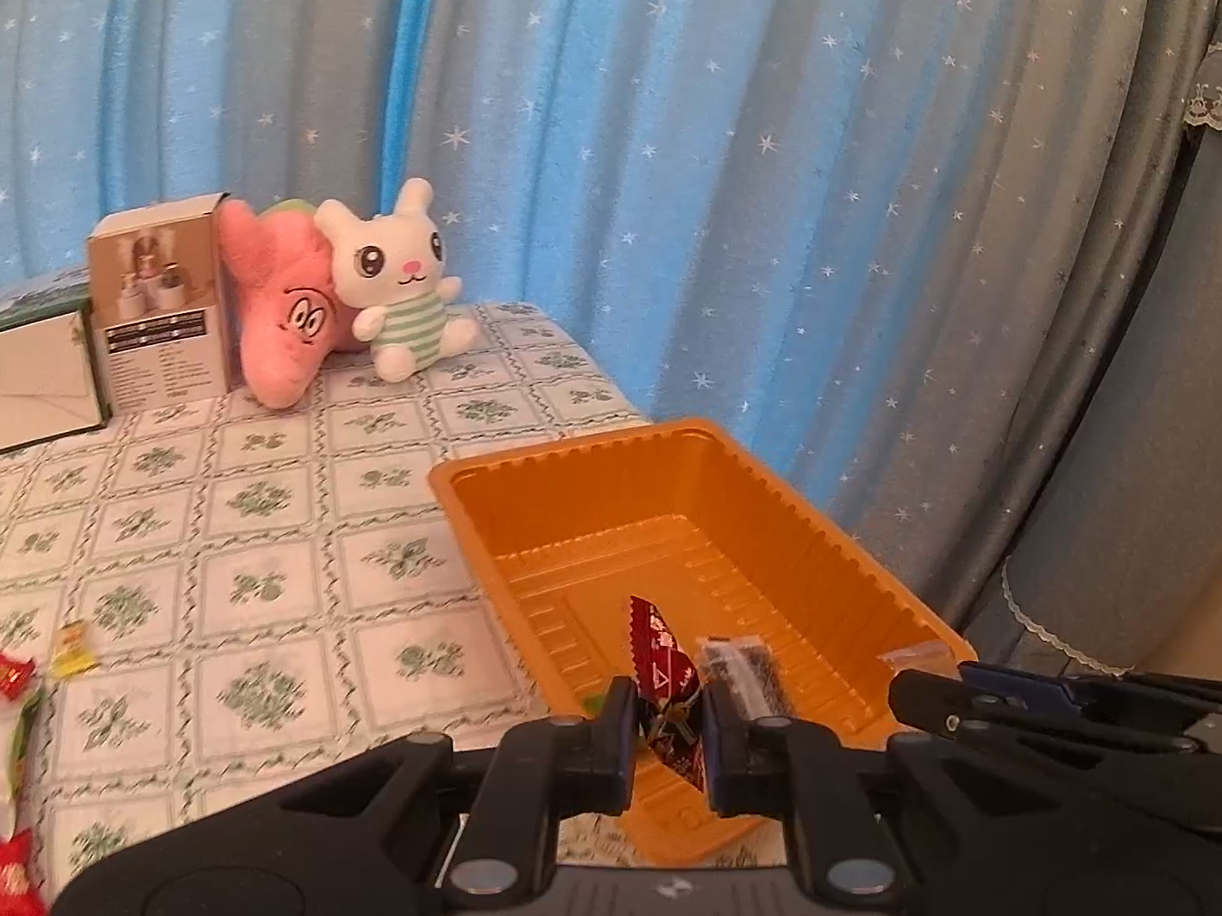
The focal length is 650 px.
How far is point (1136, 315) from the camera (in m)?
0.857
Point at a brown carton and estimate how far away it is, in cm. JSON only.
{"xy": [160, 327], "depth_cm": 42.8}
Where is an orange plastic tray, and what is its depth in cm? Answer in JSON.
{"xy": [668, 514], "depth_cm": 48.1}
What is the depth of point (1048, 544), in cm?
109.1
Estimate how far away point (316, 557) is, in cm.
37.6
